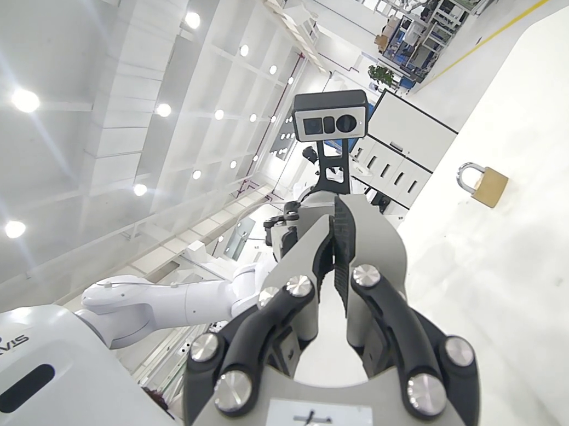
**Question:** Do you think the brass padlock seen at [489, 187] is narrow enough for the gripper fingers if they open to 0.7 in?
**Answer:** no

**Question:** Does the brass padlock seen at [489, 187] have to shift right or left so it's in the horizontal middle of the photo?
**Answer:** left

